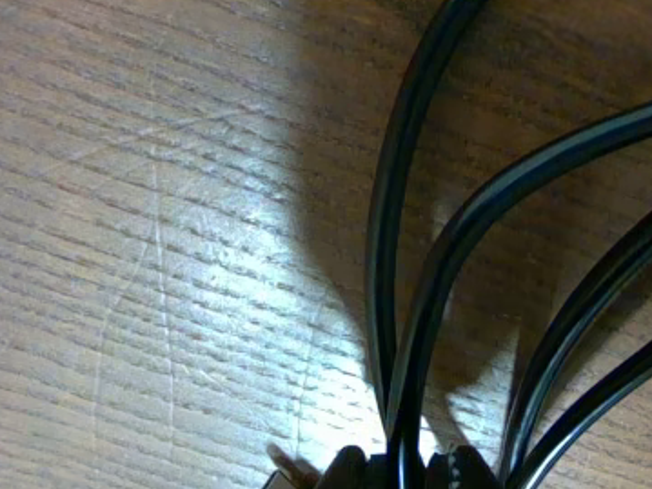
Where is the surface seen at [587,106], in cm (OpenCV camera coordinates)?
(3.9, -2.1, 8.4)

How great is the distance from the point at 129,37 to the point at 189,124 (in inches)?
0.57

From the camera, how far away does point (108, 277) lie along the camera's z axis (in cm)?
10.7

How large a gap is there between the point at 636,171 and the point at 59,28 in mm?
89

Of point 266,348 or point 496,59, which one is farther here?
point 266,348

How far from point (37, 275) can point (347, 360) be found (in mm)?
56

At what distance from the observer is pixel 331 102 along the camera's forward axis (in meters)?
0.09

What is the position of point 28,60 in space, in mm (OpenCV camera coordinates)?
(-44, -27, 96)

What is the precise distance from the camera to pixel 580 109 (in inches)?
3.31

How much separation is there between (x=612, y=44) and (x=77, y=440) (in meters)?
0.12

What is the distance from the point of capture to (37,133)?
0.327 feet

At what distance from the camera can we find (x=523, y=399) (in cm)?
10.0

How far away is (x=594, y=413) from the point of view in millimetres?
97

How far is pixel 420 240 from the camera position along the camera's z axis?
0.314 feet

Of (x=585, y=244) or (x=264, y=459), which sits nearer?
(x=585, y=244)

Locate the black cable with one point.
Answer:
(451, 244)

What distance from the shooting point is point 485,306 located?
98mm
